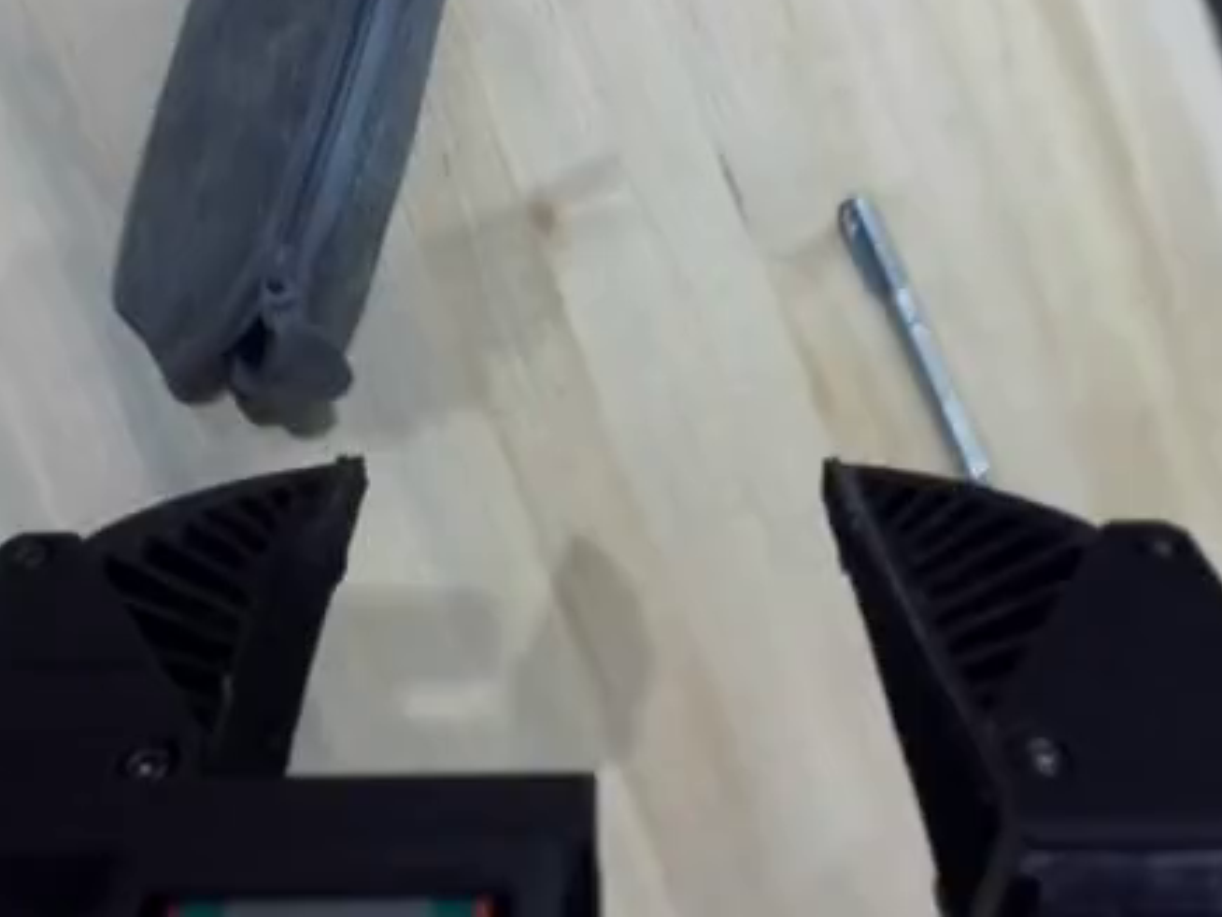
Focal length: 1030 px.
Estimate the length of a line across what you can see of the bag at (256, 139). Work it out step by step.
Physical span ~ 8.1 cm
Edge pixels: (156, 113), (402, 178)
Span in the image = sqrt((402 - 156)**2 + (178 - 113)**2) = 254 px
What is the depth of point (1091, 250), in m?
0.501
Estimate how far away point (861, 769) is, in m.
0.429
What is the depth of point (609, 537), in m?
0.396
